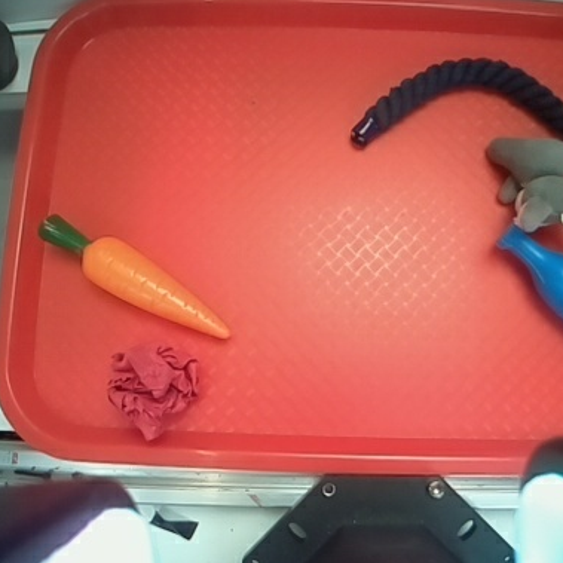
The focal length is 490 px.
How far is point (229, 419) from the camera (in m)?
0.291
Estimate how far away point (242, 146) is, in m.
0.311
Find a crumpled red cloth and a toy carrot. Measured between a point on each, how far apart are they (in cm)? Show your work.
Crumpled red cloth: pixel (153, 385), depth ≈ 26.9 cm
Toy carrot: pixel (135, 278), depth ≈ 28.2 cm
Gap in the image plane ≈ 6.2 cm
Depth gap = 28.2 - 26.9 = 1.3 cm
Straight-line distance = √(gap in the image plane² + depth gap²) = √(6.2² + 1.3²) = 6.3 cm
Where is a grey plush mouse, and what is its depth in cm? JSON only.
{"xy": [544, 183], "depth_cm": 27.3}
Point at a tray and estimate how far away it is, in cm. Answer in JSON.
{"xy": [40, 382], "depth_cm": 29.1}
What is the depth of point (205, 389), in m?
0.293
